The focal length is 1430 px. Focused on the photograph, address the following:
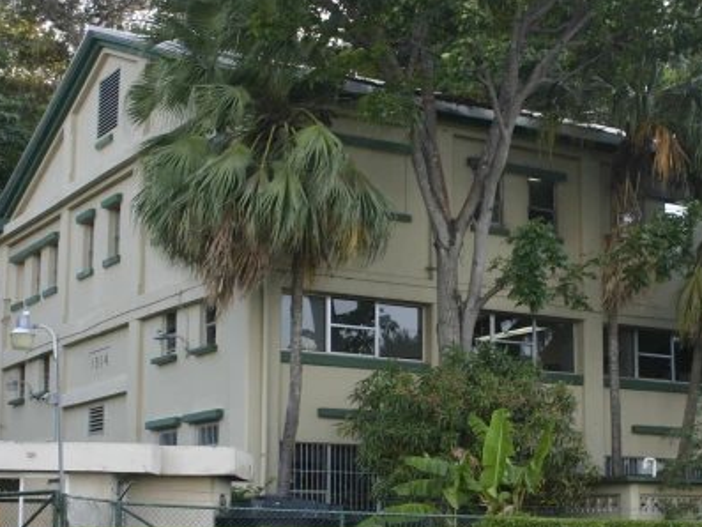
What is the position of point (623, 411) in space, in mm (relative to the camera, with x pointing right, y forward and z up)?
(5328, 27692, -2891)

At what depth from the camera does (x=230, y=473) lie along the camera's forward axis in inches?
800

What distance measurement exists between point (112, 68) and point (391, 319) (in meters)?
8.91

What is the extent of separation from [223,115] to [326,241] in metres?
2.63

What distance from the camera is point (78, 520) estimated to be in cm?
1910

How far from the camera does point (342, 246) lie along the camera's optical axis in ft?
74.6

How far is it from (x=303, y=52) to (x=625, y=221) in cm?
701

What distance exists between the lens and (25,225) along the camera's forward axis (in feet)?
114

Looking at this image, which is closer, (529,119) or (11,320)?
(529,119)

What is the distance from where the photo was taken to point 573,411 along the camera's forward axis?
24.0 m

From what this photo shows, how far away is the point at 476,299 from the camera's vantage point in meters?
23.8

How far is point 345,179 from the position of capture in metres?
22.8

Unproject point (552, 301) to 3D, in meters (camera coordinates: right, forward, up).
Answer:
(3.76, 26.55, -0.71)

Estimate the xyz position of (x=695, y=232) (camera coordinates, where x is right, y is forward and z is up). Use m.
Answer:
(6.70, 27.48, 0.61)

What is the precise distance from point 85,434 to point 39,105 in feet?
63.9

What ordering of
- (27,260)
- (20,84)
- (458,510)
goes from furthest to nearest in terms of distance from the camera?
(20,84) → (27,260) → (458,510)

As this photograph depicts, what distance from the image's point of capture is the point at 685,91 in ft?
83.3

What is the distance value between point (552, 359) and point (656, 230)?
3742mm

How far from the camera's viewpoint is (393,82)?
22882 mm

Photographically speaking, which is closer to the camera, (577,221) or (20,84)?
(577,221)

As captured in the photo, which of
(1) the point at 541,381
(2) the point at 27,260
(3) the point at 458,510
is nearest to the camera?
(3) the point at 458,510

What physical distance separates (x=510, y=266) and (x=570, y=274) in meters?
1.30
